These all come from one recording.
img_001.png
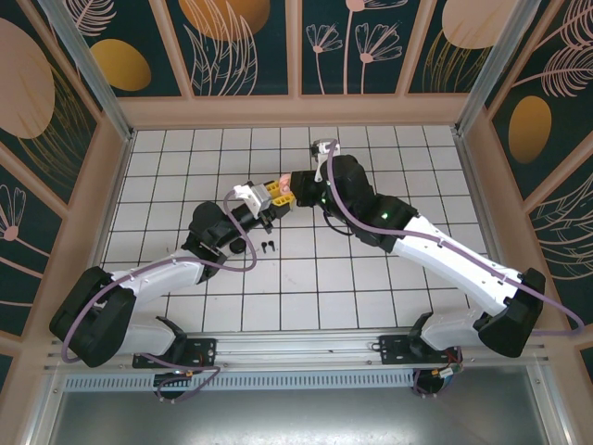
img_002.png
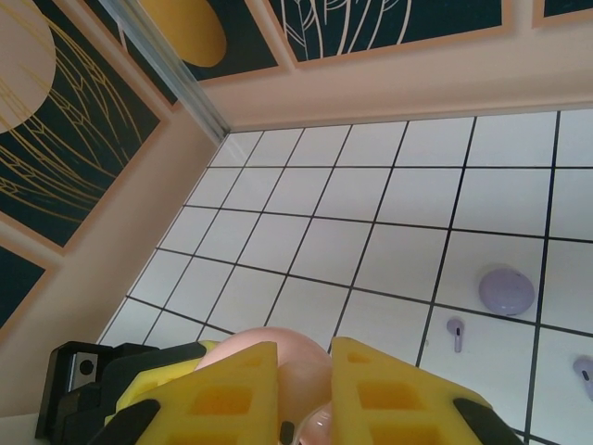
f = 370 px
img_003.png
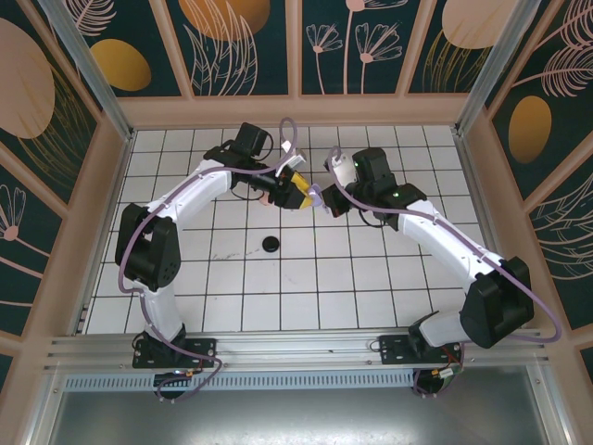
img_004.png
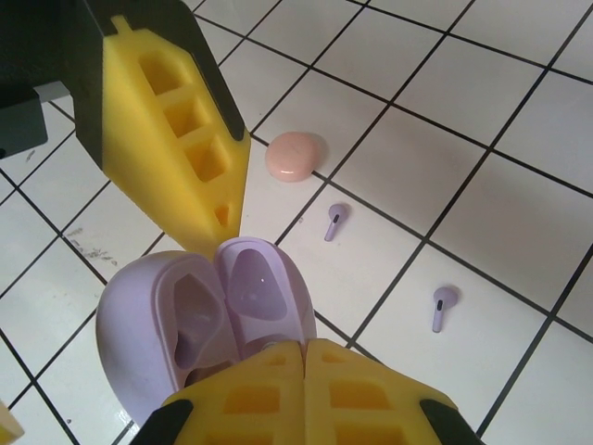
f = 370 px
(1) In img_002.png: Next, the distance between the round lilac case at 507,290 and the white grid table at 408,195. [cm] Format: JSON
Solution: {"value_cm": 18.6}
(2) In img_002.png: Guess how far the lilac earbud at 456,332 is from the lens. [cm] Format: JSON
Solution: {"value_cm": 37.7}
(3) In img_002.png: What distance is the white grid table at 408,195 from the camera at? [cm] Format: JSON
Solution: {"value_cm": 50.5}
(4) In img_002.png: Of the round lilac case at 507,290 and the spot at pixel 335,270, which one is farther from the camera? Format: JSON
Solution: {"value": "spot at pixel 335,270"}
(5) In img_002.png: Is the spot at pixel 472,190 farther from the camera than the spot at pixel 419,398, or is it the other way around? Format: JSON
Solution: {"value": "spot at pixel 472,190"}
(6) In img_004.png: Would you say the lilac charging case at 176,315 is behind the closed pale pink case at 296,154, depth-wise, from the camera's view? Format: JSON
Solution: {"value": false}
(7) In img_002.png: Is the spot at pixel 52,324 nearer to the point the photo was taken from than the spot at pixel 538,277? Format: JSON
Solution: {"value": false}
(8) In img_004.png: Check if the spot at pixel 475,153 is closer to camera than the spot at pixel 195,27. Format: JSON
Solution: {"value": false}
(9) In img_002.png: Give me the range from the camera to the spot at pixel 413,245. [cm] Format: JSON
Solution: {"value_cm": 45.9}
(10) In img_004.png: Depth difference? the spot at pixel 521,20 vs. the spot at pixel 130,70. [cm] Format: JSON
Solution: {"value_cm": 26.8}
